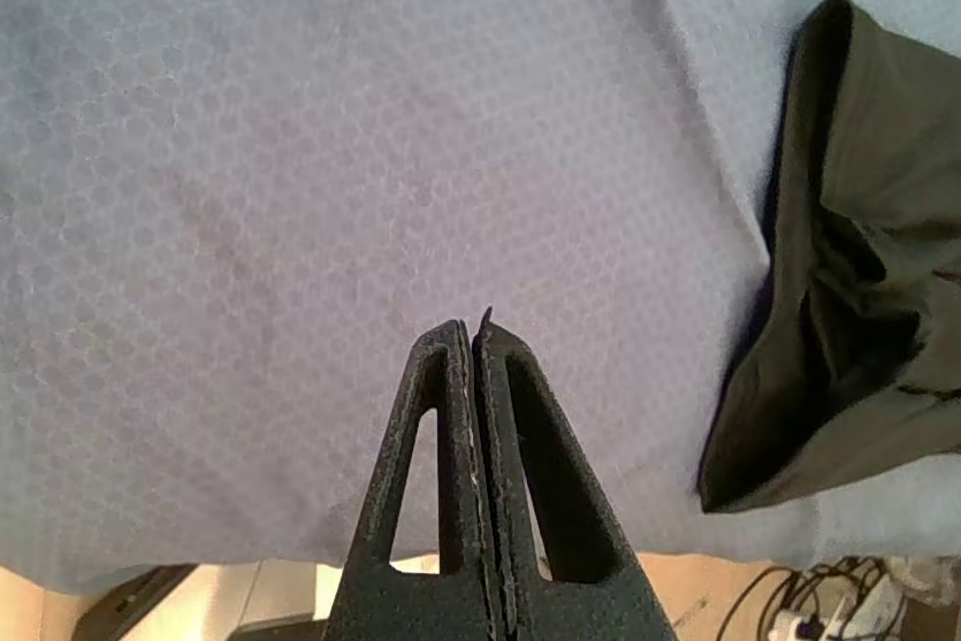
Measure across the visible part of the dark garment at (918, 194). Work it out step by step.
Physical size ≈ 19.8 cm
Edges: (918, 43), (918, 457)
Apparent size = 457 − 43 = 414 px
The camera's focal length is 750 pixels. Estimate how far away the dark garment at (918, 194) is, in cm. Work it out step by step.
Depth = focal length × physical size ÷ apparent size = 750 × 19.8 ÷ 414 = 35.9 cm
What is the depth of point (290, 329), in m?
0.26
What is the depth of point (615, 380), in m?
0.32
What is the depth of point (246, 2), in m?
0.23
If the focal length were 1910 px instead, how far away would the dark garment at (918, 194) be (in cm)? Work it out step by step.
Depth = focal length × physical size ÷ apparent size = 1910 × 19.8 ÷ 414 = 91.3 cm
